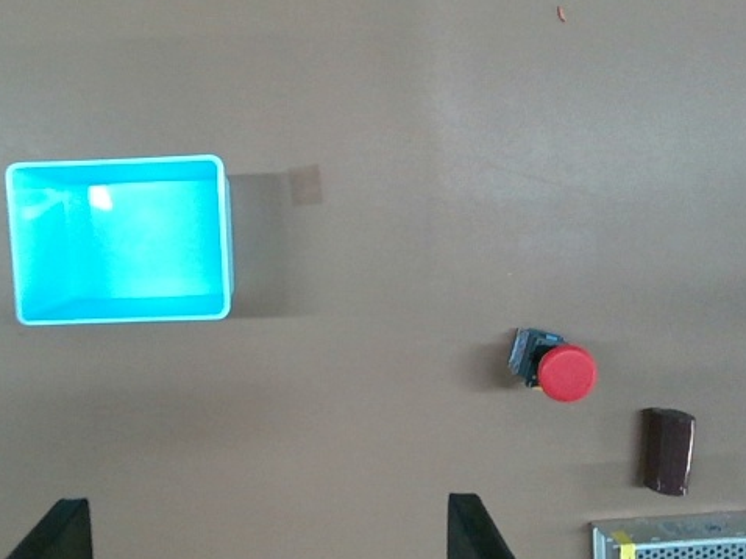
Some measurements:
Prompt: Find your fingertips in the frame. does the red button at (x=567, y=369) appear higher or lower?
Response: higher

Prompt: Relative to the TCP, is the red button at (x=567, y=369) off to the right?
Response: yes

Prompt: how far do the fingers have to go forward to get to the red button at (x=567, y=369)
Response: 9 inches

